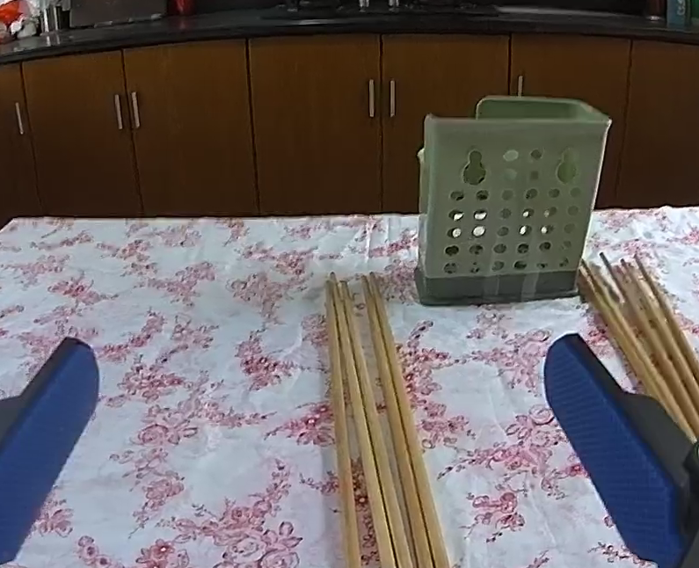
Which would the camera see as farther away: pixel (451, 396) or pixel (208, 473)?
pixel (451, 396)
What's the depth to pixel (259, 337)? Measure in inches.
14.6 inches
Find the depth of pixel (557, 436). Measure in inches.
11.1 inches
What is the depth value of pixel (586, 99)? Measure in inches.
57.5 inches
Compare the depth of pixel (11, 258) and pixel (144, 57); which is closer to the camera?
pixel (11, 258)
